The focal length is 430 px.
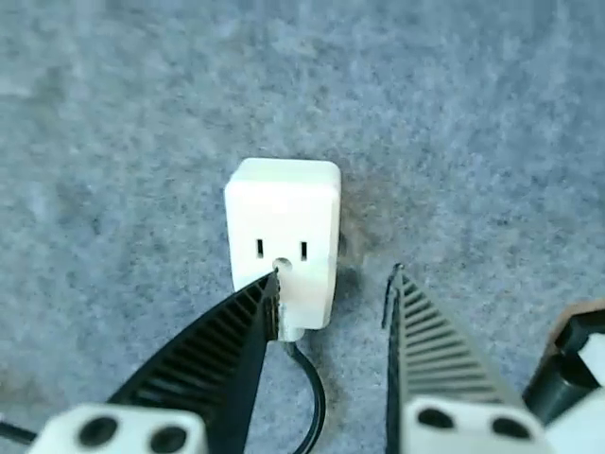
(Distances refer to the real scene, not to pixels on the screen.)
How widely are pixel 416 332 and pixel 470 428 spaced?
0.098 feet

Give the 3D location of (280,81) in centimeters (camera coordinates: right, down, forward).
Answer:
(-0.6, -4.4, 12.7)

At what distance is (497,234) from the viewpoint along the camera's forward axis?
0.143 metres

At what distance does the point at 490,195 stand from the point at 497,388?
7.0 centimetres

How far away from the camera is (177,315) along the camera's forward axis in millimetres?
165

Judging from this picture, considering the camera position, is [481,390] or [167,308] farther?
[167,308]

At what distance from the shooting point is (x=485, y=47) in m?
0.120

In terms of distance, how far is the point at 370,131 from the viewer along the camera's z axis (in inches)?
5.18

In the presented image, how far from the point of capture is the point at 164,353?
0.095m

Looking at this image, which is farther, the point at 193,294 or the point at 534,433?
the point at 193,294

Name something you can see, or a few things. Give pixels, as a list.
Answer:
- white two-slot socket (284, 237)

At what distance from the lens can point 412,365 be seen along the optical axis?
3.64 inches

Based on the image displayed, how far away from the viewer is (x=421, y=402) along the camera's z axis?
8.2 cm

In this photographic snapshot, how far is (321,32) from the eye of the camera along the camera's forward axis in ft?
0.396

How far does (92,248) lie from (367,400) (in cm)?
12.3

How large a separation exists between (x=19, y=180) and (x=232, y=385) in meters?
0.107

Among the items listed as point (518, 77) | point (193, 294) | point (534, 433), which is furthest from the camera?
point (193, 294)

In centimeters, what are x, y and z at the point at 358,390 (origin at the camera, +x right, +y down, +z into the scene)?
(2.4, 6.6, 17.6)
